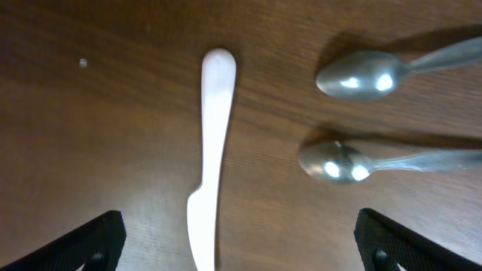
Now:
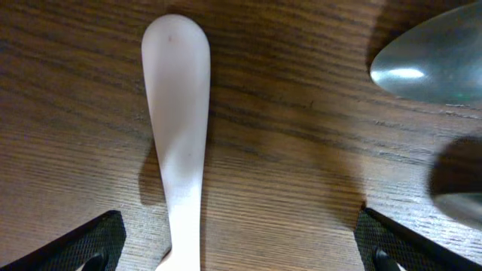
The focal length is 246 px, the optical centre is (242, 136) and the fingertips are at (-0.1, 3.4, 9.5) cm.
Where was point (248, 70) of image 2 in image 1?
[254, 79]
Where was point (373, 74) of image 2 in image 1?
[317, 84]
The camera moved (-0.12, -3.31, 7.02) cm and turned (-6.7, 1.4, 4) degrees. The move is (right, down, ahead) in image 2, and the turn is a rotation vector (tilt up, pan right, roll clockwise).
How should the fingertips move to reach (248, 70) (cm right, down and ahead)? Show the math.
In image 1: (254, 79)
Lens distortion: small
Without the rotation = (254, 79) rotated by (6.7, -1.4, -4) degrees = (243, 47)
Disparity in y = 47 − 70 = -23 px
Pixels from centre = 47 − 136 = -89 px
Depth = (focal length × move down − pixels from centre × move ahead) / disparity = (246 × (-3.31) − (-89) × 7.02) / (-23) = (-814.26 − (-624.78)) / (-23) = -189.48 / (-23) = 8.2 cm
Right of the camera = (x − centre x) × depth / focal length = (248 − 242) × 8.2 / 246 = 0.2 cm
Down from the camera = (y − centre y) × depth / focal length = (70 − 136) × 8.2 / 246 = -2.2 cm
From the fingertips = (right, down, depth) − fingertips = (0.2, -2.2, 8.2) − (-0.1, 3.4, 9.5) = (0.3, -5.6, -1.3) cm
Between the fingers? no
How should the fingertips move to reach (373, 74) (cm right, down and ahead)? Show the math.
In image 1: (317, 84)
Lens distortion: small
Without the rotation = (317, 84) rotated by (6.7, -1.4, -4) degrees = (308, 48)
Disparity in x = 308 − 373 = -65 px
Pixels from centre = 308 − 242 = 66 px
Depth = (focal length × move right − pixels from centre × move ahead) / disparity = (246 × (-0.12) − 66 × 7.02) / (-65) = (-29.52 − 463.32) / (-65) = -492.84 / (-65) = 7.6 cm
Right of the camera = (x − centre x) × depth / focal length = (373 − 242) × 7.6 / 246 = 4.0 cm
Down from the camera = (y − centre y) × depth / focal length = (74 − 136) × 7.6 / 246 = -1.9 cm
From the fingertips = (right, down, depth) − fingertips = (4.0, -1.9, 7.6) − (-0.1, 3.4, 9.5) = (4.1, -5.3, -1.9) cm
Between the fingers? no
